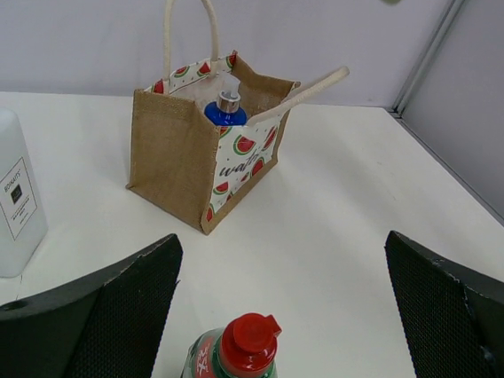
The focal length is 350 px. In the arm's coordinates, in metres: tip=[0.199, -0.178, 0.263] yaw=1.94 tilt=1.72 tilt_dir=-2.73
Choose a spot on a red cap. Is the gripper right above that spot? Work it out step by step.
Red cap: pixel (249, 344)
Going straight down, the gripper lands at: (254, 311)
Offset right in the picture ≈ -0.001 m
Offset up in the picture ≈ -0.019 m
Picture right, in the arm's axes = (cos(yaw), sin(yaw)) = (cos(1.94), sin(1.94)) = (-0.361, 0.933)
Picture up, in the arm's axes = (-sin(yaw), cos(yaw)) = (-0.933, -0.361)
Move = offset right × picture right + offset up × picture up = -0.001 × (-0.361, 0.933) + (-0.019) × (-0.933, -0.361) = (0.018, 0.006) m
New position = tip + move = (0.199, -0.178) + (0.018, 0.006) = (0.217, -0.172) m
Distance to move = √(0.018² + 0.006²) = 0.019 m
Lined up (within 0.02 m)? 0.019 < 0.02, so yes
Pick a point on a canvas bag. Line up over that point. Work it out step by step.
Canvas bag: pixel (193, 167)
Going straight down, the gripper lands at: (254, 311)
Offset right in the picture ≈ -0.069 m
Offset up in the picture ≈ 0.244 m
Picture right, in the arm's axes = (cos(yaw), sin(yaw)) = (cos(1.94), sin(1.94)) = (-0.361, 0.933)
Picture up, in the arm's axes = (-sin(yaw), cos(yaw)) = (-0.933, -0.361)
Move = offset right × picture right + offset up × picture up = -0.069 × (-0.361, 0.933) + 0.244 × (-0.933, -0.361) = (-0.203, -0.152) m
New position = tip + move = (0.199, -0.178) + (-0.203, -0.152) = (-0.004, -0.330) m
Distance to move = √((-0.203)² + (-0.152)²) = 0.254 m
Lined up before the move (within 0.02 m)? 0.254 ≥ 0.02, so no
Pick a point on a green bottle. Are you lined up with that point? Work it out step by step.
Green bottle: pixel (229, 370)
Going straight down, the gripper lands at: (254, 311)
Offset right in the picture ≈ -0.007 m
Offset up in the picture ≈ -0.024 m
Picture right, in the arm's axes = (cos(yaw), sin(yaw)) = (cos(1.94), sin(1.94)) = (-0.361, 0.933)
Picture up, in the arm's axes = (-sin(yaw), cos(yaw)) = (-0.933, -0.361)
Move = offset right × picture right + offset up × picture up = -0.007 × (-0.361, 0.933) + (-0.024) × (-0.933, -0.361) = (0.025, 0.002) m
New position = tip + move = (0.199, -0.178) + (0.025, 0.002) = (0.224, -0.176) m
Distance to move = √(0.025² + 0.002²) = 0.025 m
Lined up (within 0.02 m)? 0.025 ≥ 0.02, so no
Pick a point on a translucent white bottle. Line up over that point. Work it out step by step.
Translucent white bottle: pixel (22, 217)
Going straight down, the gripper lands at: (254, 311)
Offset right in the picture ≈ -0.215 m
Offset up in the picture ≈ 0.145 m
Picture right, in the arm's axes = (cos(yaw), sin(yaw)) = (cos(1.94), sin(1.94)) = (-0.361, 0.933)
Picture up, in the arm's axes = (-sin(yaw), cos(yaw)) = (-0.933, -0.361)
Move = offset right × picture right + offset up × picture up = -0.215 × (-0.361, 0.933) + 0.145 × (-0.933, -0.361) = (-0.058, -0.253) m
New position = tip + move = (0.199, -0.178) + (-0.058, -0.253) = (0.141, -0.431) m
Distance to move = √((-0.058)² + (-0.253)²) = 0.260 m
Lined up before the move (within 0.02 m)? 0.260 ≥ 0.02, so no
